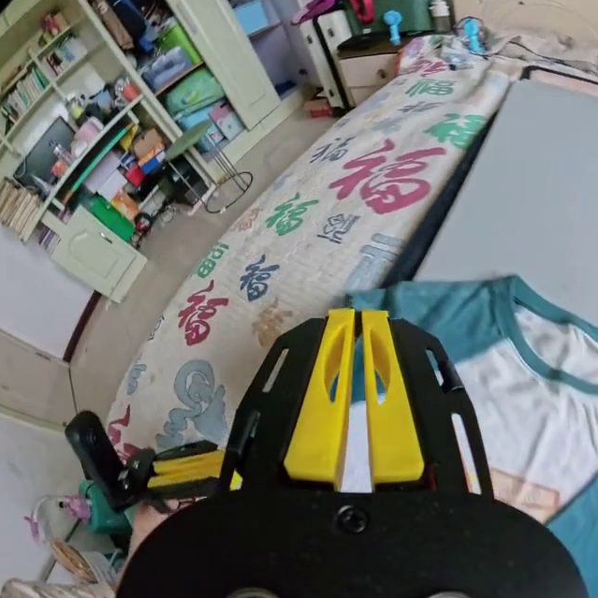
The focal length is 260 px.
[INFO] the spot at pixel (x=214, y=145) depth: 2.083 m
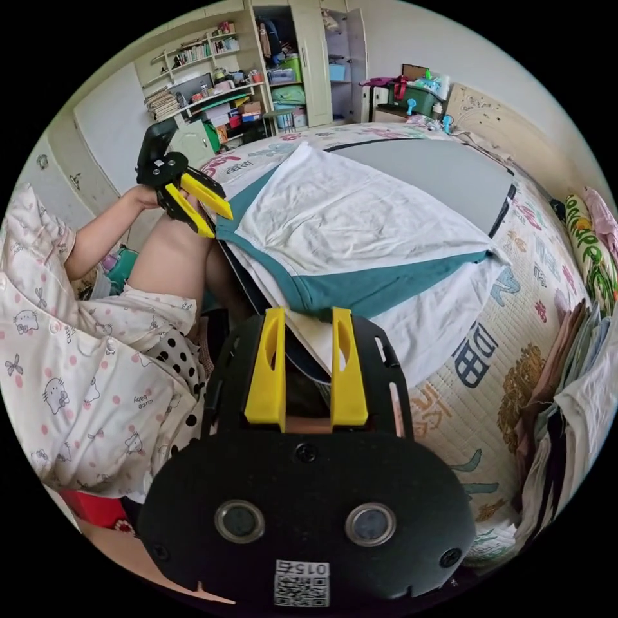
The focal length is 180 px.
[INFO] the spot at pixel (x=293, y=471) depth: 0.039 m
